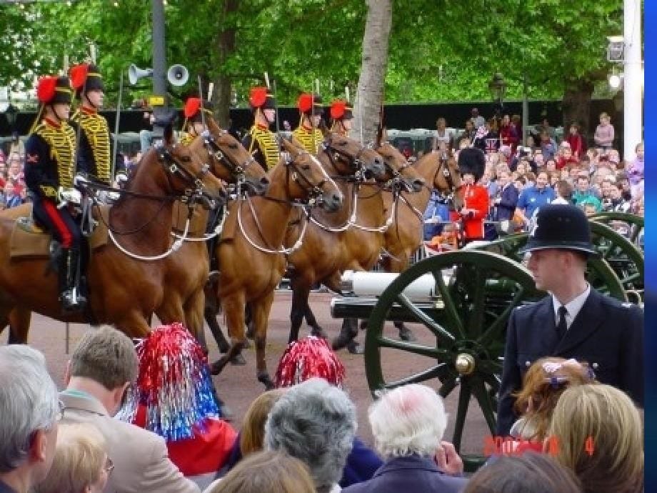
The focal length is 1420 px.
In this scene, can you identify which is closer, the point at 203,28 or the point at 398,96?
the point at 203,28

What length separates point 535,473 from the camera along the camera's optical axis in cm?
290

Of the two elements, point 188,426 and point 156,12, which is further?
point 156,12

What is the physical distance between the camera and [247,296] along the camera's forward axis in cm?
1162

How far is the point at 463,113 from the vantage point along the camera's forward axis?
128 feet

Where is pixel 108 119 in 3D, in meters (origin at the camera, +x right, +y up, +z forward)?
(-6.08, 3.51, 39.28)

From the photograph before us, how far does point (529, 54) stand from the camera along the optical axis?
26.2 m

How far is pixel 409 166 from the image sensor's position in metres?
15.1

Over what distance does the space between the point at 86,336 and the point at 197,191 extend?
553 cm

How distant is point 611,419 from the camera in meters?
3.62

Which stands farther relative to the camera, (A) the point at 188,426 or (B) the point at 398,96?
(B) the point at 398,96

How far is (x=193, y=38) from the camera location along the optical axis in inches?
1101

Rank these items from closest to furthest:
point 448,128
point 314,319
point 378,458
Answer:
point 378,458, point 314,319, point 448,128

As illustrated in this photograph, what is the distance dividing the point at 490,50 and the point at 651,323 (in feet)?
78.5

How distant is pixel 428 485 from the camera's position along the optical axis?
412 centimetres

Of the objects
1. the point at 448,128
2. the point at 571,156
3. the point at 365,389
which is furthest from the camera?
the point at 448,128

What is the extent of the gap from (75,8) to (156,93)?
12.3 meters

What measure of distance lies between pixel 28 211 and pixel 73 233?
2.92 ft

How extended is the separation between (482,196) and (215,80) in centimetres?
1304

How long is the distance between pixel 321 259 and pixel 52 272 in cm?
343

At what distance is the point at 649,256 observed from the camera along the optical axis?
9.06 feet

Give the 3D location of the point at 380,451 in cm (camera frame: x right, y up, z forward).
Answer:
(16, -61, 420)

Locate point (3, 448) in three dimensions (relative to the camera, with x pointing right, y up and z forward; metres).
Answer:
(-0.73, -0.45, 3.19)
